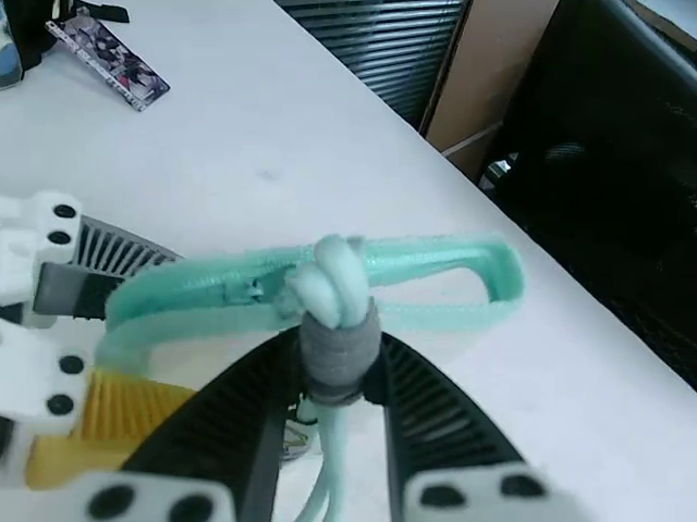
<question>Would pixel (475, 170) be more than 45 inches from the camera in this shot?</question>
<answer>yes</answer>
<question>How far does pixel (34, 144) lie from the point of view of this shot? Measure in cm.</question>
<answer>39.5 centimetres</answer>
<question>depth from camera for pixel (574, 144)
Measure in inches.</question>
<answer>23.4 inches</answer>
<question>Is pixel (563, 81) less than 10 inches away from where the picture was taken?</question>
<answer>no</answer>
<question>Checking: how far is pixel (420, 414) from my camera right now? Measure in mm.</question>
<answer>100 millimetres</answer>
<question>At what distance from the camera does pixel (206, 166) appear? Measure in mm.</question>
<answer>436 millimetres</answer>
